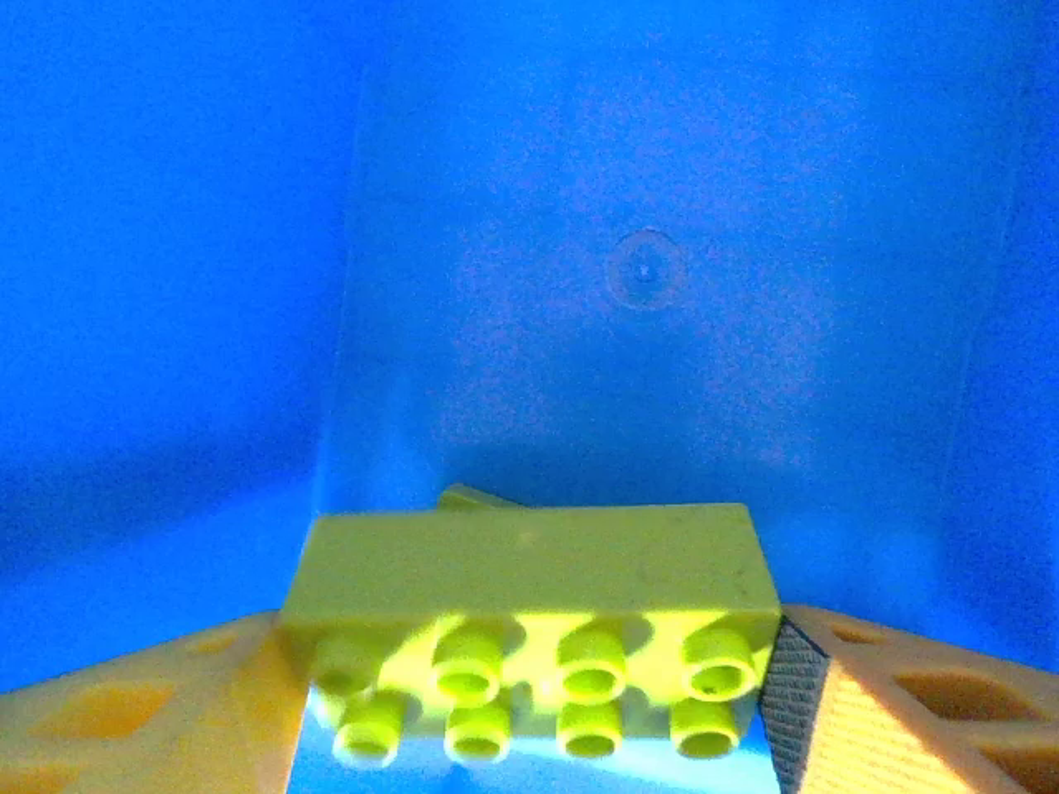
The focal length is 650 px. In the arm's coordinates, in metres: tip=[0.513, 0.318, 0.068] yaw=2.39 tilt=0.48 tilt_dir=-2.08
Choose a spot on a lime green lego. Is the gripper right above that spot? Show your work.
Lime green lego: pixel (589, 627)
Where the gripper would land: (532, 644)
Error right in the picture ≈ 0.008 m
Error up in the picture ≈ 0.005 m
Picture right, in the arm's axes = (cos(yaw), sin(yaw)) = (cos(2.39), sin(2.39)) = (-0.731, 0.683)
Picture up, in the arm's axes = (-sin(yaw), cos(yaw)) = (-0.683, -0.731)
Move = error right · picture right + error up · picture up = 0.008 · (-0.731, 0.683) + 0.005 · (-0.683, -0.731) = (-0.009, 0.002) m
New position = tip + move = (0.513, 0.318) + (-0.009, 0.002) = (0.504, 0.320) m
Length of the move = √((-0.009)² + 0.002²) = 0.009 m
Lined up (within 0.02 m)? 0.009 < 0.02, so yes
